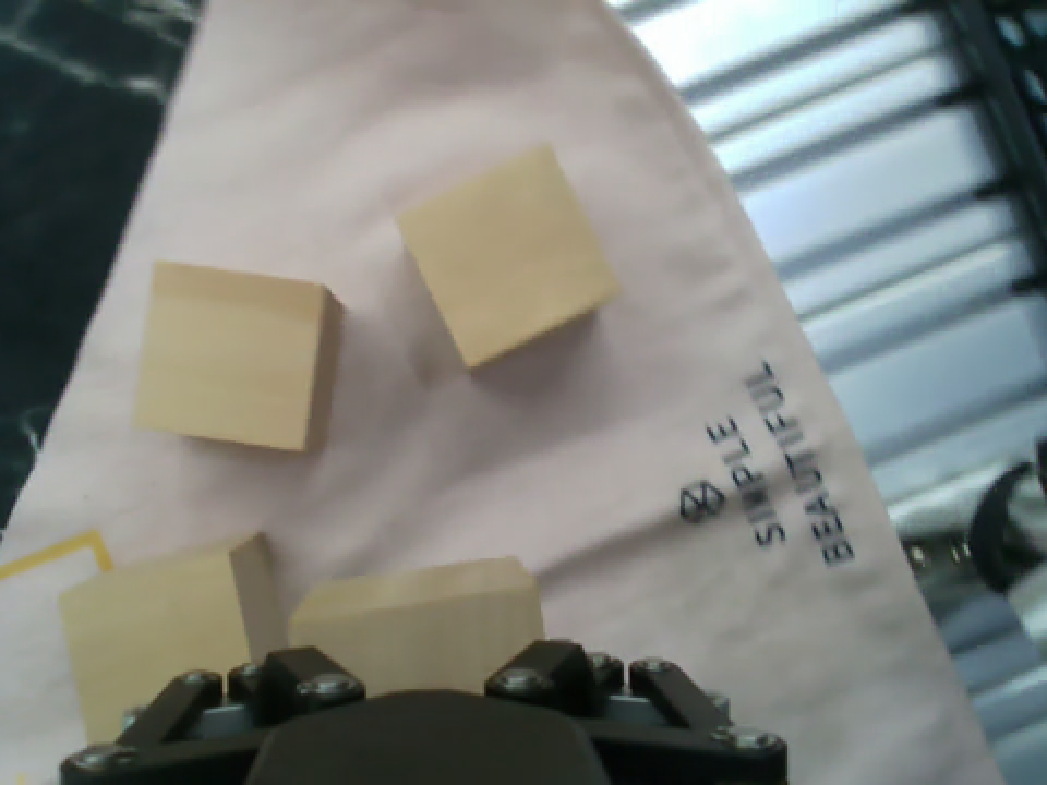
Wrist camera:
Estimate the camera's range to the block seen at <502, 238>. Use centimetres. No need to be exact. Approx. 34 cm.
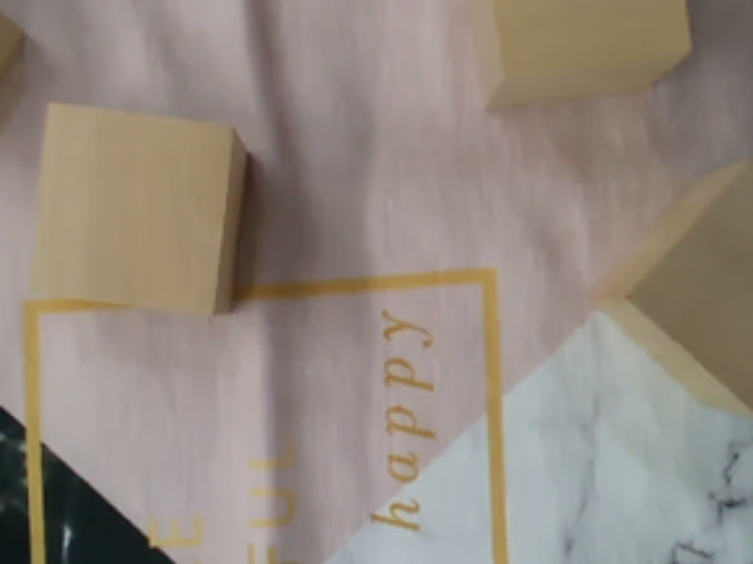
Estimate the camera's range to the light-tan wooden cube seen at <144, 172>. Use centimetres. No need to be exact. Approx. 37 cm.
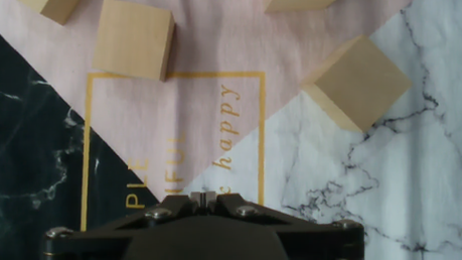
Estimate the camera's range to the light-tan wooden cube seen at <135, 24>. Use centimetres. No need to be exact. Approx. 38 cm.
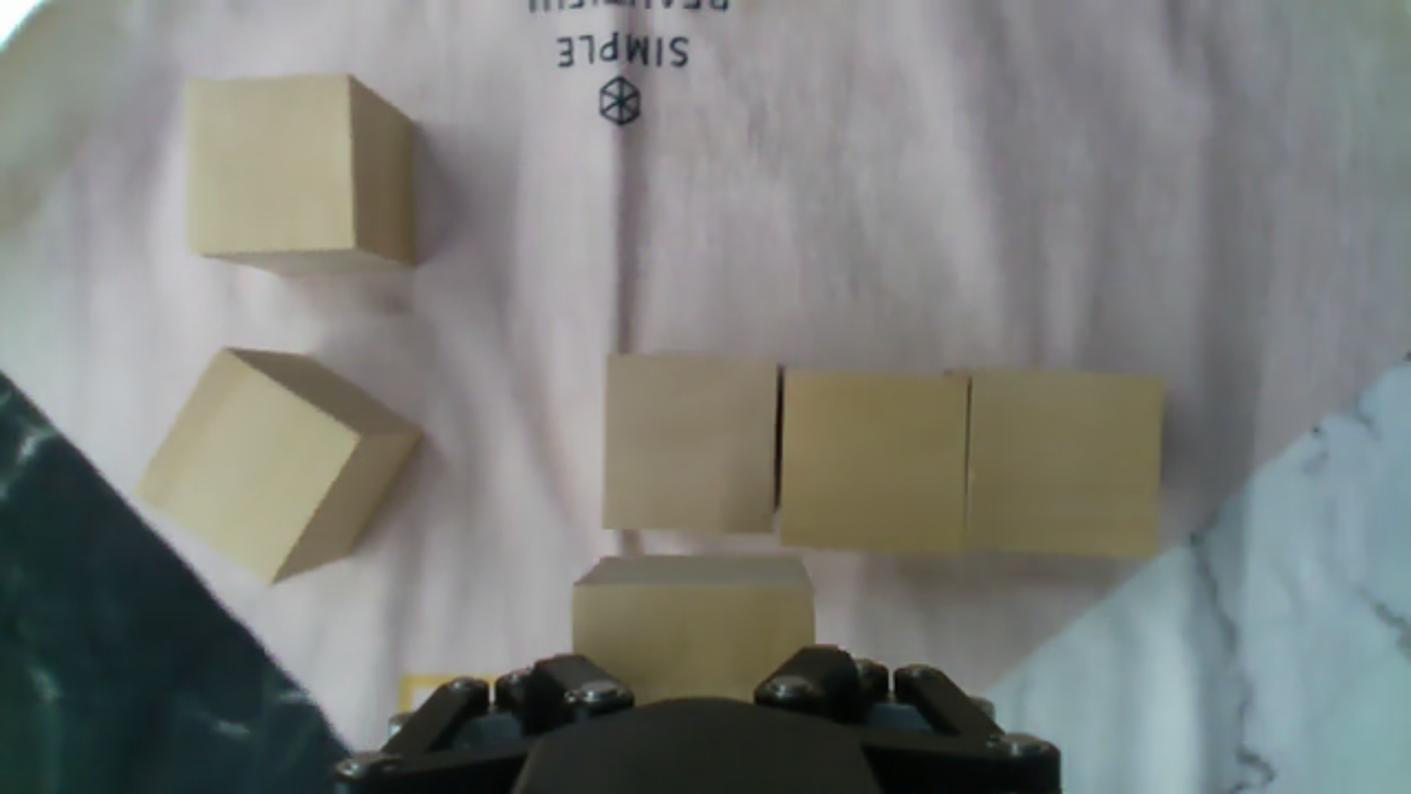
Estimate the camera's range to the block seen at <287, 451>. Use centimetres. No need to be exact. Approx. 34 cm.
